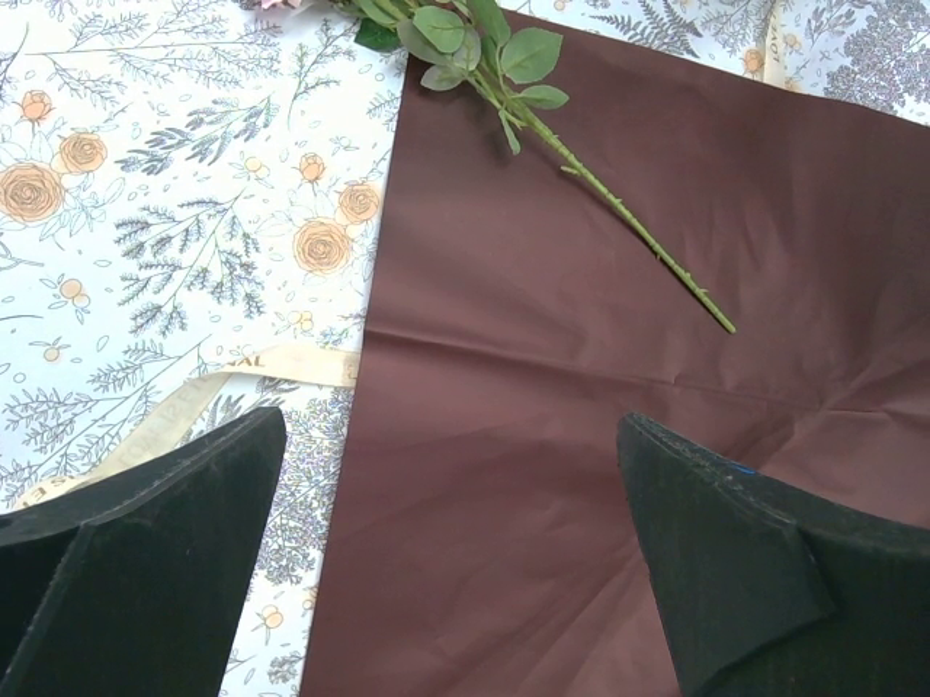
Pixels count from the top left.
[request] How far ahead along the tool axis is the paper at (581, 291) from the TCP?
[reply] Around 8.8 inches
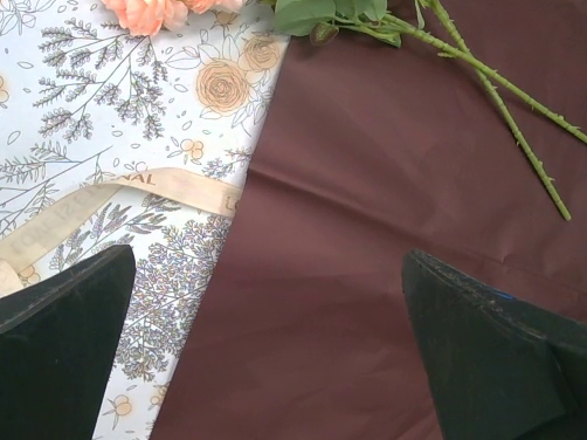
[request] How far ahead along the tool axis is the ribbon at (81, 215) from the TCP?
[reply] Around 4.6 inches
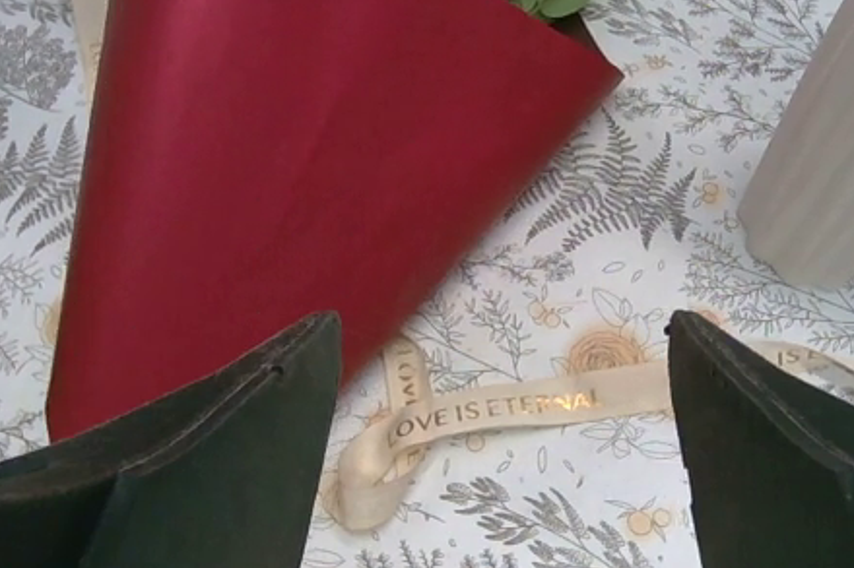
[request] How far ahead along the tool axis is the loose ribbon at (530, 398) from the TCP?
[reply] Around 4.1 inches
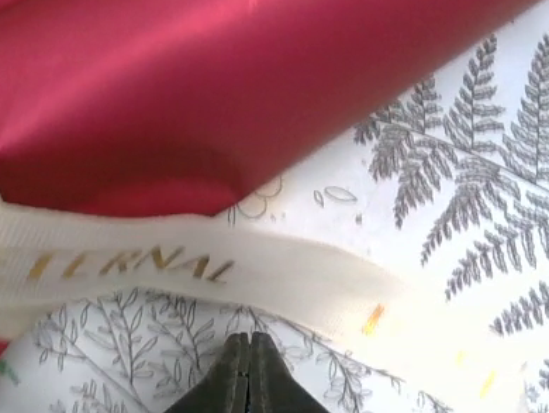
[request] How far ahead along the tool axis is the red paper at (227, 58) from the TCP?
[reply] Around 0.3 inches
